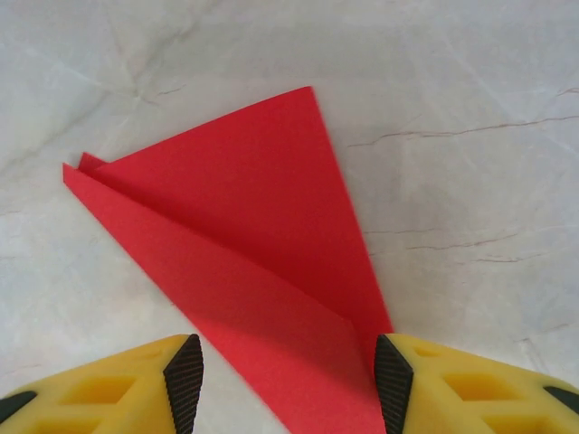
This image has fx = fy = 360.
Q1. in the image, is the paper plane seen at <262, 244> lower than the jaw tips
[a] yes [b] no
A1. b

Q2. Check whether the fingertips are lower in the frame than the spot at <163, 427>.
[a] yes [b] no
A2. b

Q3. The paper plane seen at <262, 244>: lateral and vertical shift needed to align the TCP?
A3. left by 7 mm, up by 18 mm

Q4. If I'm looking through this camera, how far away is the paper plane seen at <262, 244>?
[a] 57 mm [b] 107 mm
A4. b

